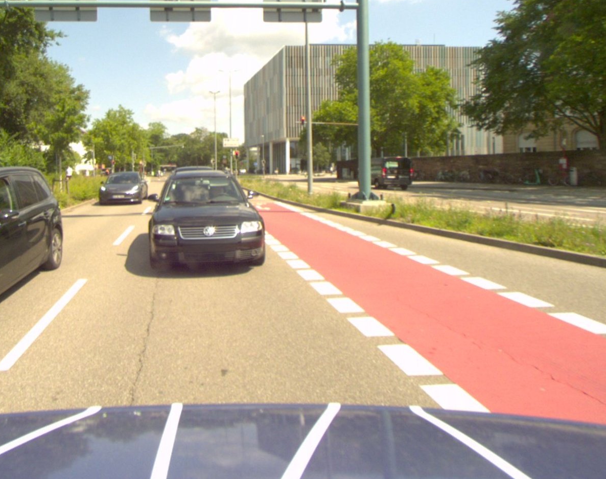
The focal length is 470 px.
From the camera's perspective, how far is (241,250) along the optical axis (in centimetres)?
655

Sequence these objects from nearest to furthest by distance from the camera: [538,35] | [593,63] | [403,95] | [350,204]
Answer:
1. [350,204]
2. [593,63]
3. [538,35]
4. [403,95]

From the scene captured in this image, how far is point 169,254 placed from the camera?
6.21m

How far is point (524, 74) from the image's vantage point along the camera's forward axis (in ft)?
102

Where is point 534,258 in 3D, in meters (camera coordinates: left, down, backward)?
(-3.26, 0.21, -8.30)

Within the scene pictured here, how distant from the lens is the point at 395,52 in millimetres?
56413

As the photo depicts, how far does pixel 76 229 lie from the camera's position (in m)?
11.8

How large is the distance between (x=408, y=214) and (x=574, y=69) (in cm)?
1927

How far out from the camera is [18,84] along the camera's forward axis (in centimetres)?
2963

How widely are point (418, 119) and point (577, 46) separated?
26.0 metres

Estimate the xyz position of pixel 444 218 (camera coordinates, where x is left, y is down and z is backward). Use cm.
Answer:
(-290, -55, -1154)

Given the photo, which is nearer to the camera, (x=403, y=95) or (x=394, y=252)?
(x=394, y=252)

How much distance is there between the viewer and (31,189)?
6024mm

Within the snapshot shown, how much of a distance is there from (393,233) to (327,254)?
2959 mm

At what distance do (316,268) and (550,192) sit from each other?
2613 centimetres

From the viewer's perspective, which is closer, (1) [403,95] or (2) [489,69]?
(2) [489,69]

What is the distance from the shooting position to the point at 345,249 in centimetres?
925

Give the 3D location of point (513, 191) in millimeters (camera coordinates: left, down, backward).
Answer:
(-11922, -3117, -32383)

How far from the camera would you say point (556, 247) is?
8.49 metres

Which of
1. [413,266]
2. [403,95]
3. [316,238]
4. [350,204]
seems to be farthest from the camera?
[403,95]

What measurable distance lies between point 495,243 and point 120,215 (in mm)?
11332

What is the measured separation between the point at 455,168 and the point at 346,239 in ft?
118

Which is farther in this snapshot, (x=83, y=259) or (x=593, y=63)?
(x=593, y=63)
